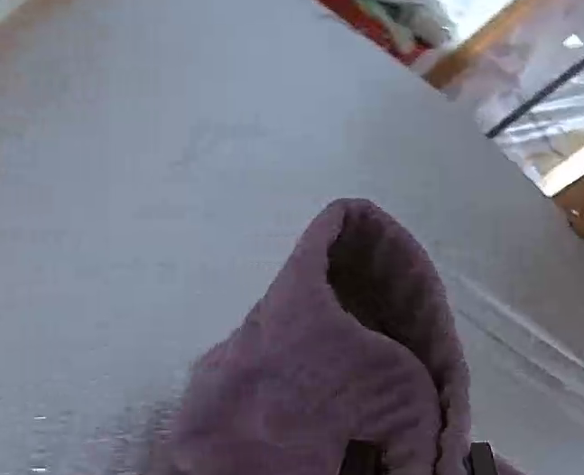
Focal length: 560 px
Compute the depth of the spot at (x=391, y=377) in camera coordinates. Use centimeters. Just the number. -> 11.1
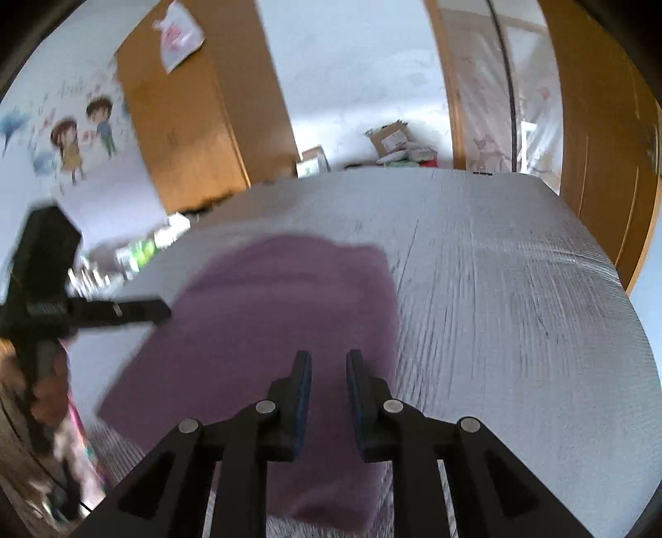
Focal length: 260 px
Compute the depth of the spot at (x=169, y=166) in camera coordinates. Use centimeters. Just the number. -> 112.6
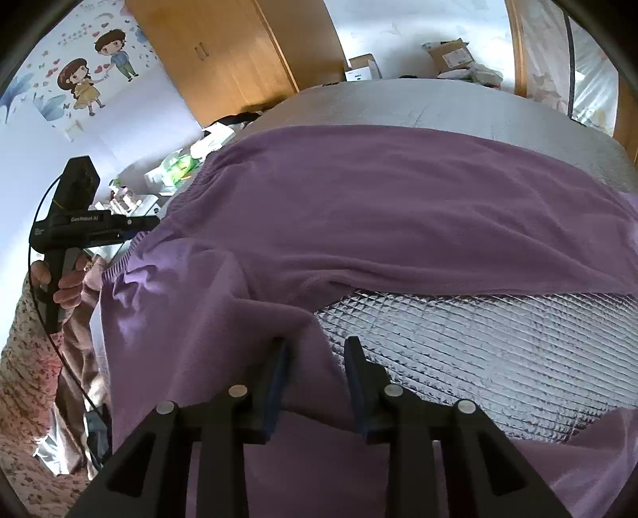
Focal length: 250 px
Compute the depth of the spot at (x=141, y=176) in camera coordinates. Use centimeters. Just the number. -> 105.2
